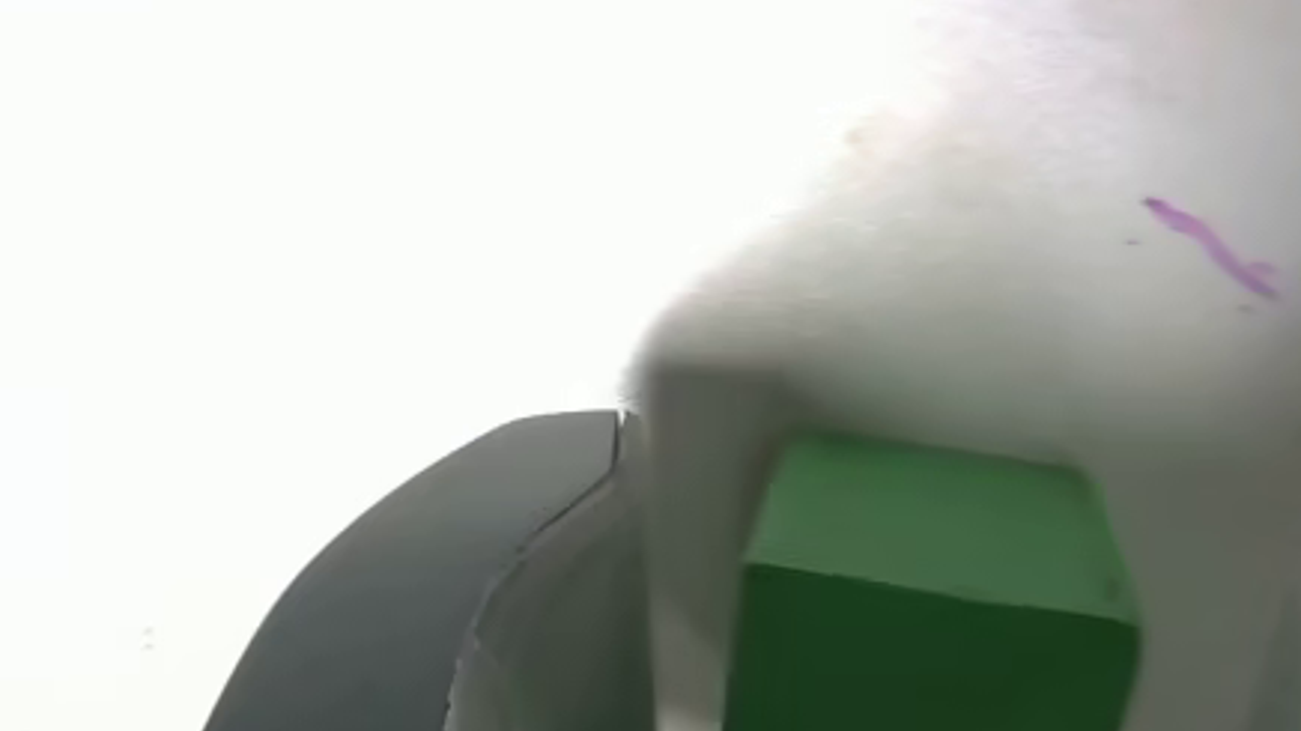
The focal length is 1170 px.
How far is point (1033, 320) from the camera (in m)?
0.140
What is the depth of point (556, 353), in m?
0.156
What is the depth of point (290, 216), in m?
0.157
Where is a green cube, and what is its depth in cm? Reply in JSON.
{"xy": [935, 628], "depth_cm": 11.6}
